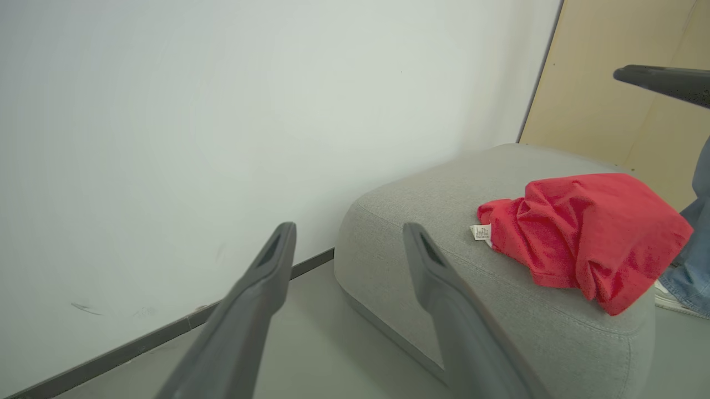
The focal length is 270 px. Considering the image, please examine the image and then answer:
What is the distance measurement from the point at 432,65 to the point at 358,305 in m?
0.832

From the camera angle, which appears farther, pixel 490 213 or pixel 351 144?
pixel 351 144

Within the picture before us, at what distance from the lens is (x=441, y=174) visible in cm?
74.5

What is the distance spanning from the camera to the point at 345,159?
83.6cm

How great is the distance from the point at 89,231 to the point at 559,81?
2.317 m

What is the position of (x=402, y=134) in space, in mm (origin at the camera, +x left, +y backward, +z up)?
(-173, -969, 282)

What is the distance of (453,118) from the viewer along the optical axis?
116.2 centimetres

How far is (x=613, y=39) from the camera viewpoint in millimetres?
1418

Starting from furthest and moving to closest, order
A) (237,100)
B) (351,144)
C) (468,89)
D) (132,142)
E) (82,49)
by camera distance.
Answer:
(468,89) > (351,144) > (237,100) > (132,142) > (82,49)

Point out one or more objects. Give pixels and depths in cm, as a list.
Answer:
- tan panel (599, 100): 154.2 cm

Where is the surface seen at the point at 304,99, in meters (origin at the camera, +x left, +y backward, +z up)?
(0.127, -0.664, 0.281)

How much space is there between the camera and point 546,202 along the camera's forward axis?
0.419 meters

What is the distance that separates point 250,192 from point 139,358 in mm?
471

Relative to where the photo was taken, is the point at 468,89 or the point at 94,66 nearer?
the point at 94,66

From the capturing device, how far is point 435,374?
584 millimetres

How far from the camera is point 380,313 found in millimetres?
606

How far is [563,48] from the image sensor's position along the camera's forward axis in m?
1.587

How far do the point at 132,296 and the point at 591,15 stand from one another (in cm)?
244.6
